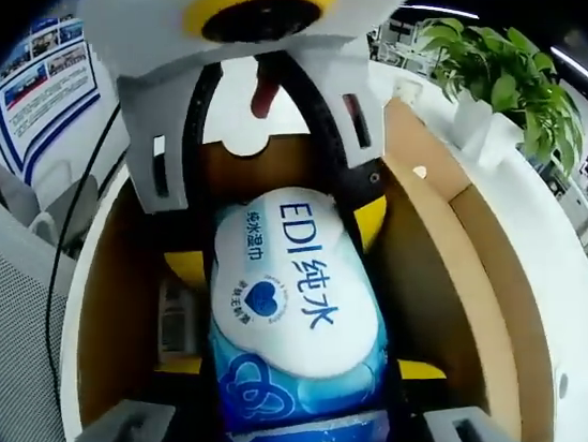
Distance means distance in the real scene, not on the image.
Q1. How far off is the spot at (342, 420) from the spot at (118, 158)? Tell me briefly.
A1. That's roughly 239.4 cm.

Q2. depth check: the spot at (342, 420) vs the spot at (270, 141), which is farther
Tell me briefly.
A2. Probably the spot at (270, 141).

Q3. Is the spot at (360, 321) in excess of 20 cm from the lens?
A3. No

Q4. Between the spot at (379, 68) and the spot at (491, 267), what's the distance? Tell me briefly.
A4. I get 115.3 cm.

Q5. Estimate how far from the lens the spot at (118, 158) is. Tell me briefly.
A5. About 160.9 cm from the camera.

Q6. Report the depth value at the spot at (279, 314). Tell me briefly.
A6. The camera is 8.9 cm from the spot at (279, 314).

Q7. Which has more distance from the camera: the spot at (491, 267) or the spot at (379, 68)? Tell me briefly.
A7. The spot at (379, 68) is deeper.

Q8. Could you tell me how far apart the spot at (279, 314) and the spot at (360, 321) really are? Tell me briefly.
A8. Approximately 3.6 cm.

